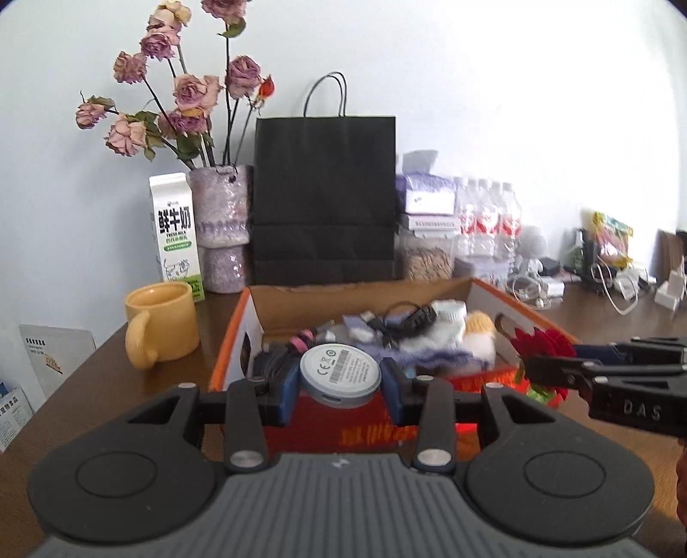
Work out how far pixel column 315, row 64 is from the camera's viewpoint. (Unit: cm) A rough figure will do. 56 centimeters
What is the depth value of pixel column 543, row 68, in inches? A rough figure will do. 22 inches
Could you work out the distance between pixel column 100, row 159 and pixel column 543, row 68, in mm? 1146 millimeters
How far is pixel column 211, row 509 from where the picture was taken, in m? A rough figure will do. 0.04 meters
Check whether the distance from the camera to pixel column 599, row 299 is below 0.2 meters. no
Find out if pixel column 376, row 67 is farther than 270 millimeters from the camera yes
